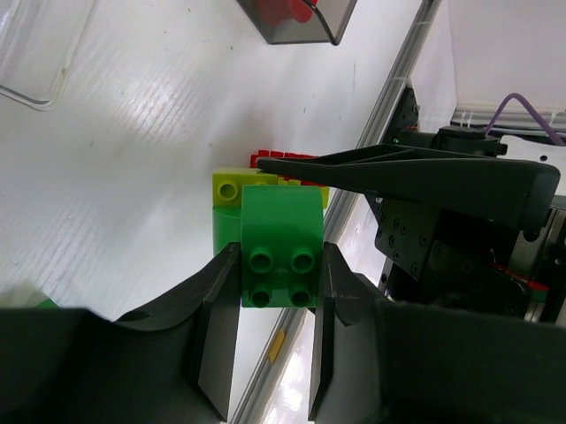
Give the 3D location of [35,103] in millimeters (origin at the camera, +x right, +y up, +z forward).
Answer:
(-122, 55, 170)

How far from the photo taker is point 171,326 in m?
0.063

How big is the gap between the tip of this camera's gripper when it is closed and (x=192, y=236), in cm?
13.3

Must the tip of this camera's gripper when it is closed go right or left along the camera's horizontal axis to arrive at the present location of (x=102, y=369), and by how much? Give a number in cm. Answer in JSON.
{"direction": "left", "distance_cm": 1.9}

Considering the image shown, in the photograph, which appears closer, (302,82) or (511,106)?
(302,82)

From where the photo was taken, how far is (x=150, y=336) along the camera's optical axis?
0.054m

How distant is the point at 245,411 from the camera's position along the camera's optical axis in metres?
0.374

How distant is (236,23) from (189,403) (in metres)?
0.258

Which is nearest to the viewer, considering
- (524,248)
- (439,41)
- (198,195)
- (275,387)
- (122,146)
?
(524,248)

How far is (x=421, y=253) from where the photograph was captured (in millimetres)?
164

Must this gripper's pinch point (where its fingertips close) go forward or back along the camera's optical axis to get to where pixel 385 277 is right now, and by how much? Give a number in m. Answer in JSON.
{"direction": "forward", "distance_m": 0.056}

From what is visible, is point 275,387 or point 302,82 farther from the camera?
point 275,387

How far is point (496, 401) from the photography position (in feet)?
0.096

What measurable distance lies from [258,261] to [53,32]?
154 millimetres

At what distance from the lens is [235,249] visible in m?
0.135

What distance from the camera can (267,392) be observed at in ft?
1.299

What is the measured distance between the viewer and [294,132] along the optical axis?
0.340 metres

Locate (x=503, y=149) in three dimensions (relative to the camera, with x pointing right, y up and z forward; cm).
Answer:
(26.2, 7.8, 40.9)

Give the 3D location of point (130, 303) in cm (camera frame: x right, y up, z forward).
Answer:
(-10.4, -6.0, 23.5)

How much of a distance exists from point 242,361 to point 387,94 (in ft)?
1.298

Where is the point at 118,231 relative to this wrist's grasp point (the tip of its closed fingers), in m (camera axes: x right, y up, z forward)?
(-0.097, 0.006, 0.069)

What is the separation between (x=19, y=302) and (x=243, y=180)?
5.38 inches

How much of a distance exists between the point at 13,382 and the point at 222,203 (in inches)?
5.61

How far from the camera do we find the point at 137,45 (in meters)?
0.203

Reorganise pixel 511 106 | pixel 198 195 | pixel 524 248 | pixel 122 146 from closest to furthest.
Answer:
pixel 524 248, pixel 122 146, pixel 198 195, pixel 511 106

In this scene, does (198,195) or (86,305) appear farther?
(198,195)

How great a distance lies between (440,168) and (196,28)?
18.9cm
